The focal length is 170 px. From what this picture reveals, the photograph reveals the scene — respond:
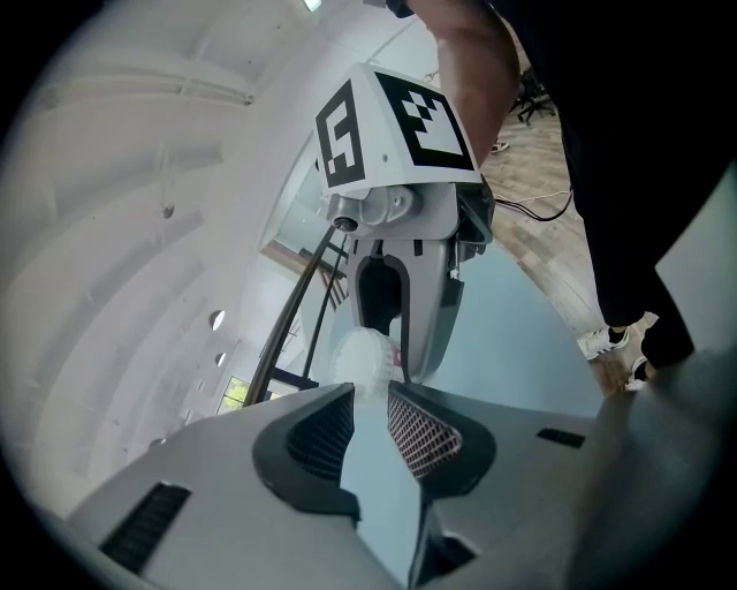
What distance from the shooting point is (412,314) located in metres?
0.115

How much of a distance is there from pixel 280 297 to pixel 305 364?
442.1 cm

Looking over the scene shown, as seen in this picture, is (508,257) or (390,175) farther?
(508,257)

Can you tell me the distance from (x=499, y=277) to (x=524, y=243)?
50.42 inches

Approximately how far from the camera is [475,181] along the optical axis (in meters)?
0.089

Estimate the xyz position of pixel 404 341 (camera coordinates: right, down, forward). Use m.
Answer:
(0.026, 0.033, 0.120)

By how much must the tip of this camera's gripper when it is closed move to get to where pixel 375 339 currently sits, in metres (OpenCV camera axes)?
(-0.003, -0.021, 0.017)

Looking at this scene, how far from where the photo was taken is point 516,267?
10.01 inches

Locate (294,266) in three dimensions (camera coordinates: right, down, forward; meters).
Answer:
(-2.067, -0.786, 4.584)

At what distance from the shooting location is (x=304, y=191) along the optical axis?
4208 millimetres

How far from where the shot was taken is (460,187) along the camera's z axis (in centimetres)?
9.0

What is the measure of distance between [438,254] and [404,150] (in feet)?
0.199

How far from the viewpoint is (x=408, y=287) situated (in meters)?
0.116

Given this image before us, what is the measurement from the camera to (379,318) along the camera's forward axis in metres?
0.162

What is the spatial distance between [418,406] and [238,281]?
204.87 inches

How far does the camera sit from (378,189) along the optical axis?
10.8cm

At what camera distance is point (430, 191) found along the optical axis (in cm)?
9.7

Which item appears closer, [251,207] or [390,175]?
[390,175]

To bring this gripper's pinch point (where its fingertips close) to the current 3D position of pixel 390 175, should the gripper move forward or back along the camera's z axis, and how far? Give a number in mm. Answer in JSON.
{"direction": "back", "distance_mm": 33}

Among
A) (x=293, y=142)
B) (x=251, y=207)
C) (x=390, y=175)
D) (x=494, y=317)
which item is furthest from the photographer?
(x=251, y=207)

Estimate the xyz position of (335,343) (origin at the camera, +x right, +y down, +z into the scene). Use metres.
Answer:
(-0.155, 0.229, 0.790)

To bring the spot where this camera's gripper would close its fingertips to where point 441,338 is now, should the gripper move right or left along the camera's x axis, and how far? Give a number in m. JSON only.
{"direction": "right", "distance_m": 0.043}

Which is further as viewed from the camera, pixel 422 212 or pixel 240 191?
pixel 240 191

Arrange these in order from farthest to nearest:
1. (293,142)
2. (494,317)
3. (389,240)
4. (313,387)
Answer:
(293,142), (313,387), (494,317), (389,240)

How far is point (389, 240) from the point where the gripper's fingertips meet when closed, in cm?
9.5

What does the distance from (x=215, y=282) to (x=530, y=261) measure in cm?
596.9

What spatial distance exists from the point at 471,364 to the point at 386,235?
25.6cm
